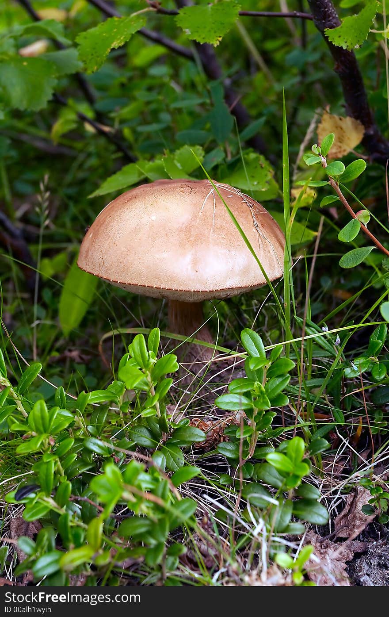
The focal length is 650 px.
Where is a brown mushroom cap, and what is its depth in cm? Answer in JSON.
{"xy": [183, 242], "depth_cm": 30.4}
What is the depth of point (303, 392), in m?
0.32
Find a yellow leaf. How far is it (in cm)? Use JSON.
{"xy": [341, 133], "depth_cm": 38.8}
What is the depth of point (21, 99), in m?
0.41
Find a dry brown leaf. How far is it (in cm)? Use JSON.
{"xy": [330, 561], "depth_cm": 28.5}
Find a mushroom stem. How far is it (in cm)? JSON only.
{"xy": [188, 328], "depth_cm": 37.3}
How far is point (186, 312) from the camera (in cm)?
36.9
